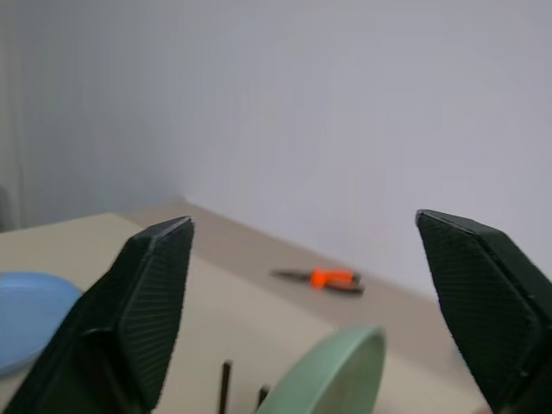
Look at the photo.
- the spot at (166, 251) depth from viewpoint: 77 millimetres
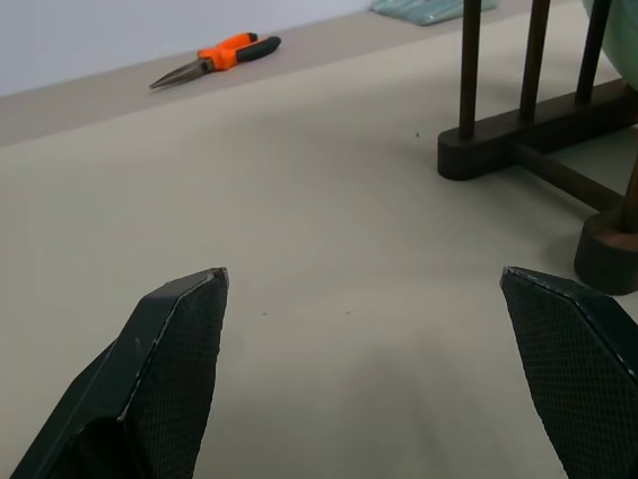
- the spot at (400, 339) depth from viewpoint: 140 millimetres
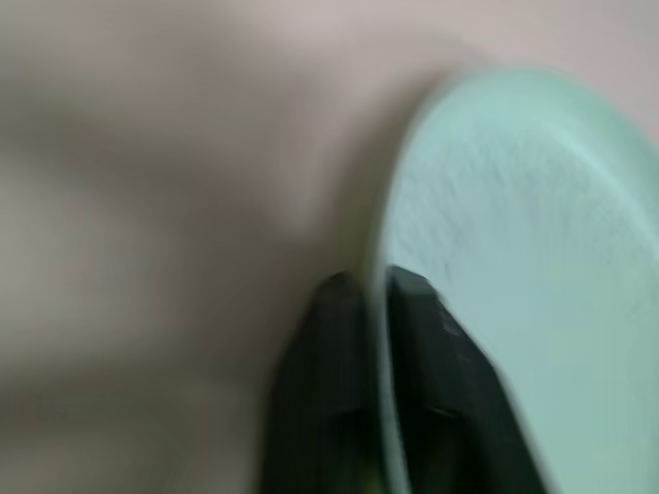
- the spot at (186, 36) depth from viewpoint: 98 millimetres
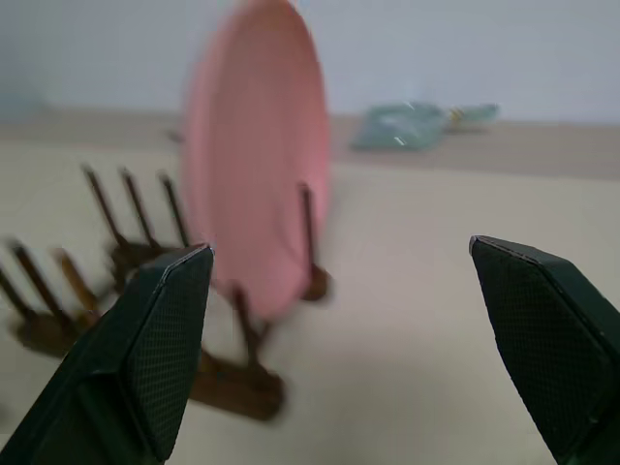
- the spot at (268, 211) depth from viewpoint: 260 millimetres
